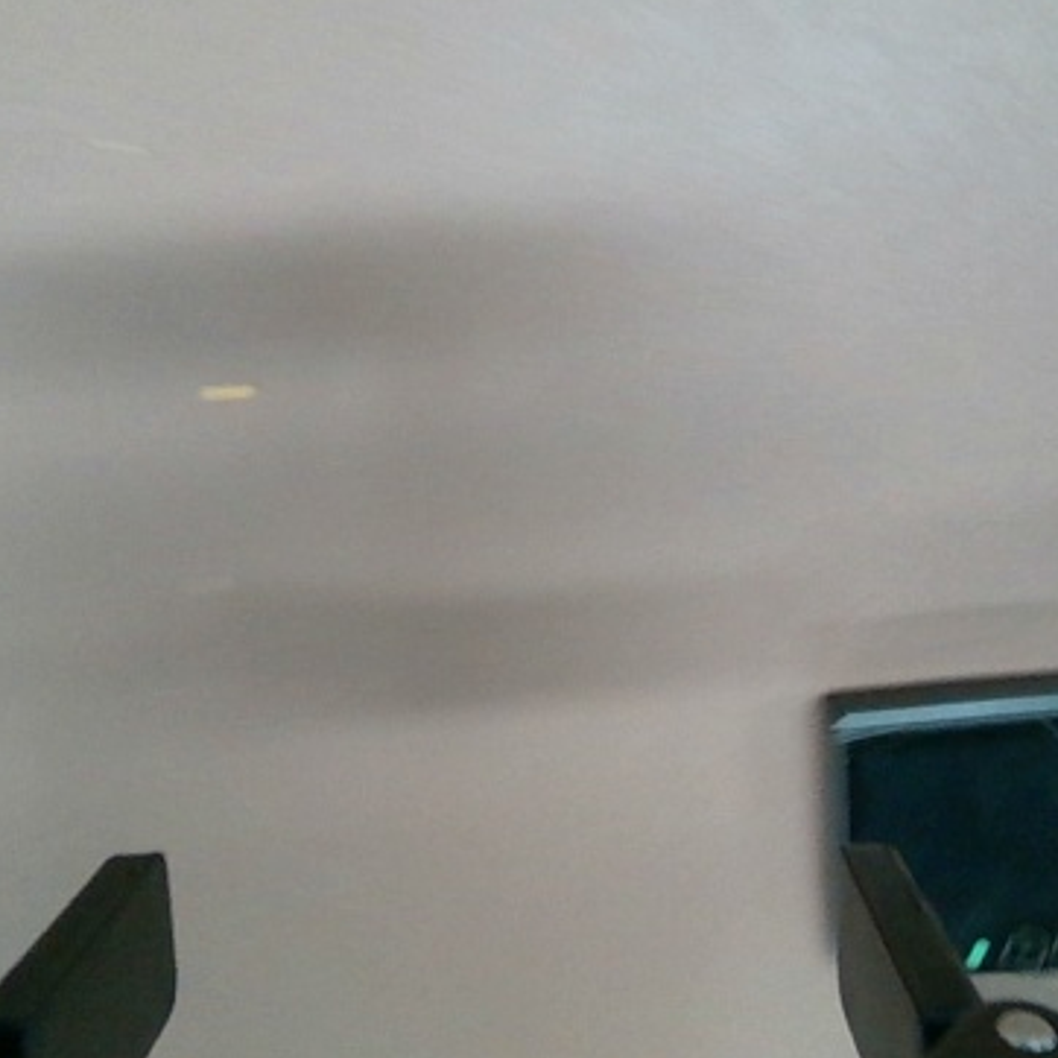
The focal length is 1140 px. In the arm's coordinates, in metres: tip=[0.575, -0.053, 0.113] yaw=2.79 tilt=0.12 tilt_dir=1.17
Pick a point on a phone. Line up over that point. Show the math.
Phone: pixel (986, 819)
Where the gripper would land: (533, 586)
Gap right in the image ≈ 0.114 m
Gap up in the image ≈ -0.061 m
Image right, in the arm's axes = (cos(yaw), sin(yaw)) = (cos(2.79), sin(2.79)) = (-0.939, 0.344)
Image up, in the arm's axes = (-sin(yaw), cos(yaw)) = (-0.344, -0.939)
Move = gap right * image right + gap up * image up = 0.114 * (-0.939, 0.344) + (-0.061) * (-0.344, -0.939) = (-0.086, 0.096) m
New position = tip + move = (0.575, -0.053) + (-0.086, 0.096) = (0.489, 0.043) m
Length of the move = sqrt((-0.086)^2 + 0.096^2) = 0.129 m
Lined up already (within 0.02 m)? 0.129 >= 0.02, so no
